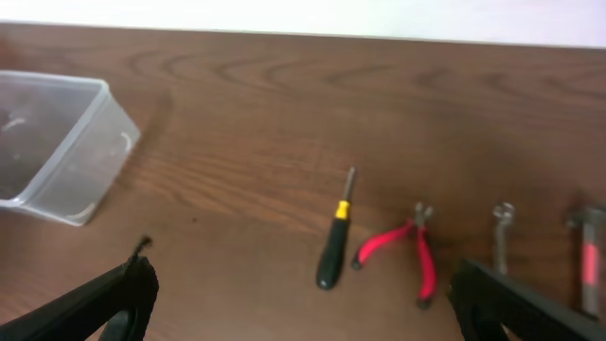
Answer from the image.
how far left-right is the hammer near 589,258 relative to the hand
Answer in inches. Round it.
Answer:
right by 11 inches
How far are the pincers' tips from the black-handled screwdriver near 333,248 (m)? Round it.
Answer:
about 0.23 meters
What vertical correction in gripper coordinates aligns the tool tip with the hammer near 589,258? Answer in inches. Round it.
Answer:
down by 5 inches
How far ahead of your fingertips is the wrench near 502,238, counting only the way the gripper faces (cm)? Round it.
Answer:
about 19 centimeters
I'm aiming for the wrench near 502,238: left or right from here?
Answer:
right
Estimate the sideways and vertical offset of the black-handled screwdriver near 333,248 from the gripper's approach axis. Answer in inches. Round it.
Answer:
right by 1 inch, down by 5 inches
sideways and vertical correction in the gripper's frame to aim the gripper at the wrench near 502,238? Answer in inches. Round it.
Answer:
right by 8 inches, then down by 5 inches
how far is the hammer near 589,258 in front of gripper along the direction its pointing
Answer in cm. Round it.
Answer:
about 16 centimeters
